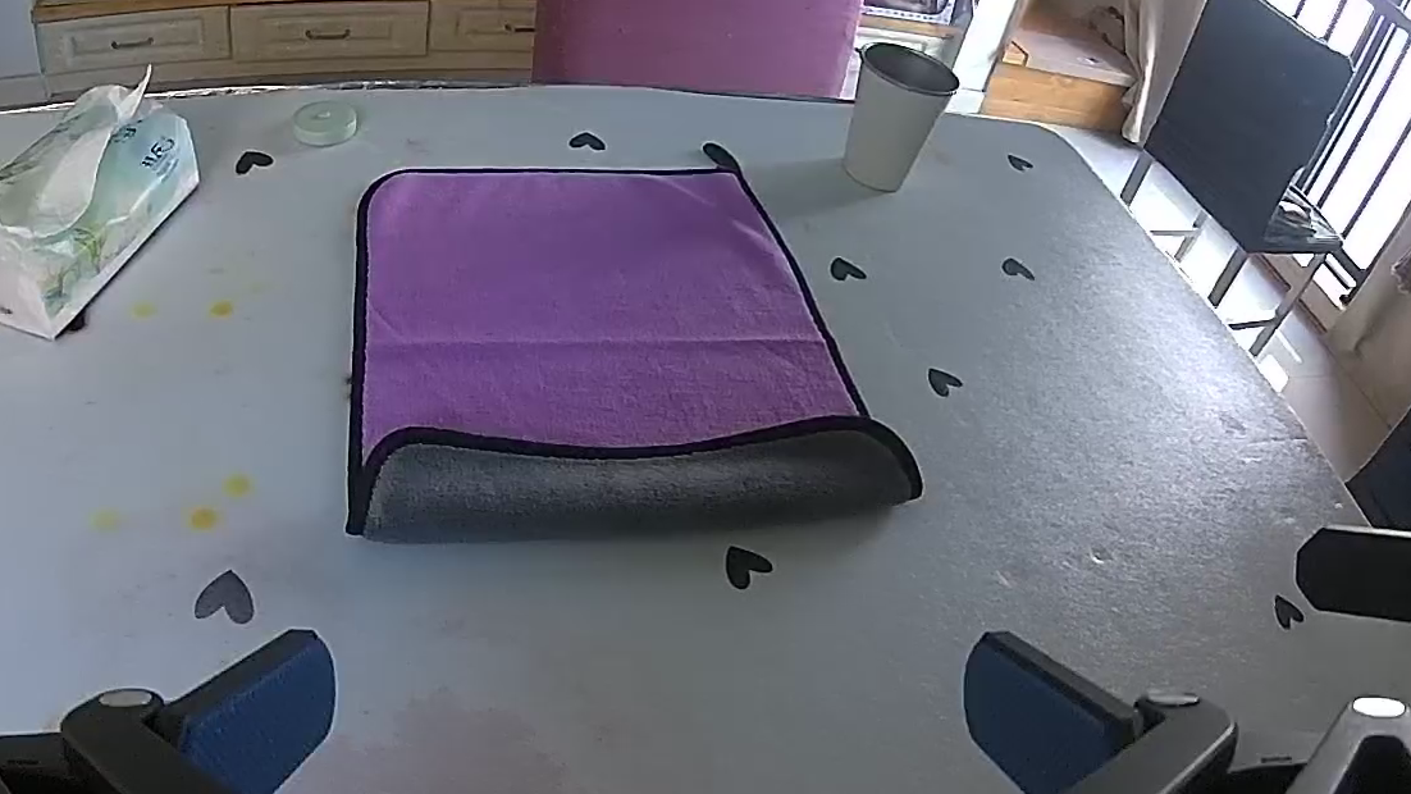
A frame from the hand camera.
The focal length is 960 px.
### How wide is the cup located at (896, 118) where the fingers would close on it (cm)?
6.6 cm.

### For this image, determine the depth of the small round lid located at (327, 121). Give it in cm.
66.9 cm.

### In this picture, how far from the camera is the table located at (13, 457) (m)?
0.429 m.

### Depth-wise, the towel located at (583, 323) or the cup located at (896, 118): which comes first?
The towel.

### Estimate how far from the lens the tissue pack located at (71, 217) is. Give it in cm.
47.8 cm.

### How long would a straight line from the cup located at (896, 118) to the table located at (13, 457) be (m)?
0.650 m.

